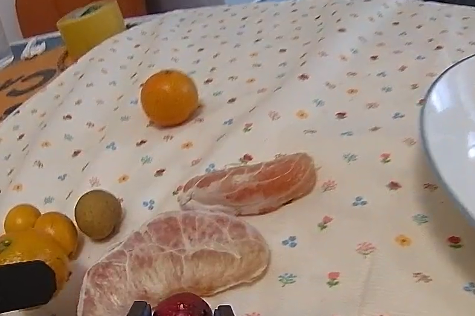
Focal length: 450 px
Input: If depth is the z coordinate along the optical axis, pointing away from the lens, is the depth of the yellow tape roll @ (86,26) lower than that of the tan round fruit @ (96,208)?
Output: no
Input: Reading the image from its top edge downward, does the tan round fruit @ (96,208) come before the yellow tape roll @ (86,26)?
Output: no
